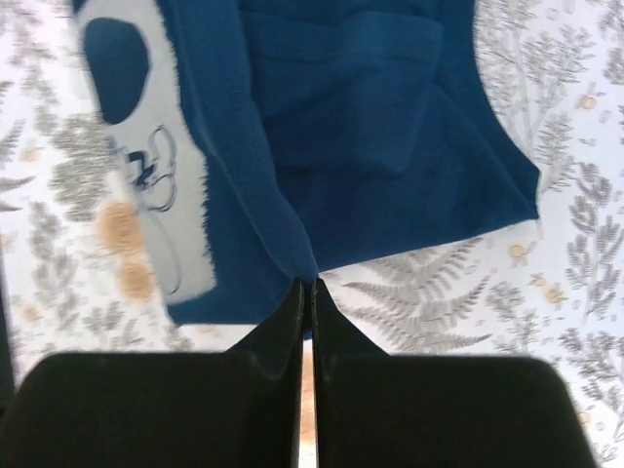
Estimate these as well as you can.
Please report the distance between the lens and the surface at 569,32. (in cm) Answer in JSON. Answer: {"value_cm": 24.6}
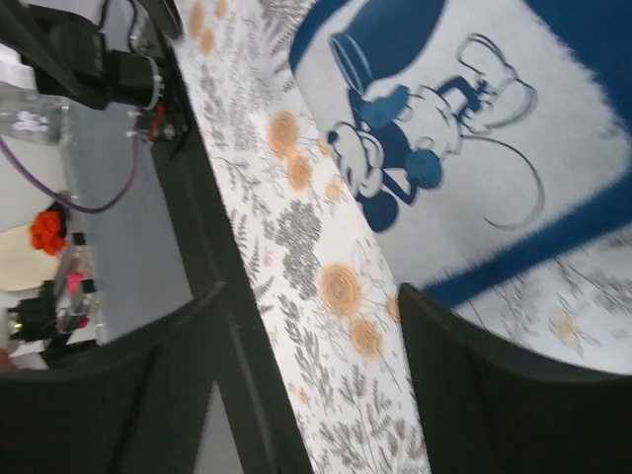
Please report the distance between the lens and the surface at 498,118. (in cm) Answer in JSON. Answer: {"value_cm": 19.3}
